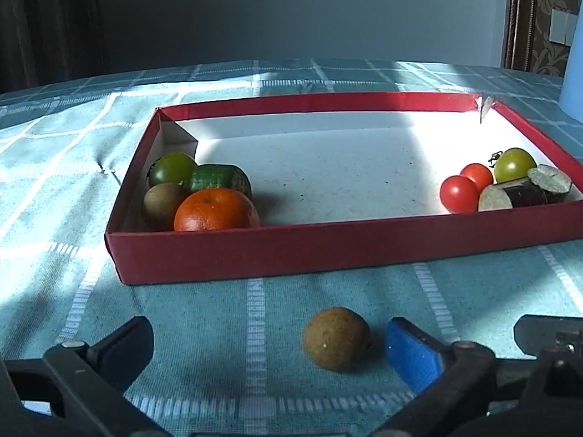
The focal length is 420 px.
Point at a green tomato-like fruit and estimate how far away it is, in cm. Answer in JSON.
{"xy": [172, 168], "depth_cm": 25.1}
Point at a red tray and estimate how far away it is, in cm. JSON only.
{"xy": [338, 253], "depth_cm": 20.0}
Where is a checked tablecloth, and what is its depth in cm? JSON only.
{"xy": [5, 214], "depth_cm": 26.7}
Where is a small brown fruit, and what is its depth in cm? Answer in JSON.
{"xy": [336, 339], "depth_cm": 15.3}
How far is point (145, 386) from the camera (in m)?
0.153
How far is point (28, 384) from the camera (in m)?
0.083
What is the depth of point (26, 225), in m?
0.253
